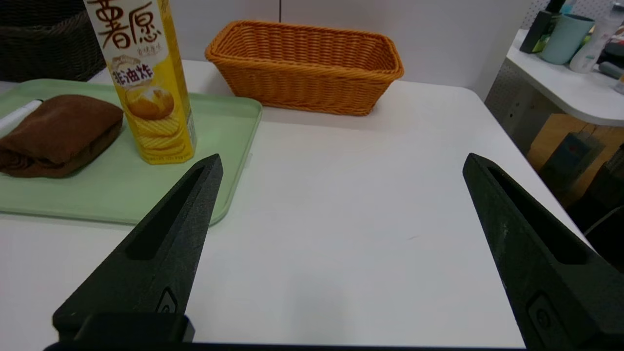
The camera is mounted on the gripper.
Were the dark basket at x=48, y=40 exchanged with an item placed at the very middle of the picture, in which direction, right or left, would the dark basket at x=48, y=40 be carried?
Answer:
Right.
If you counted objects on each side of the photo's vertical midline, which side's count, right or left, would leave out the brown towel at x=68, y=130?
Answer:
Right.
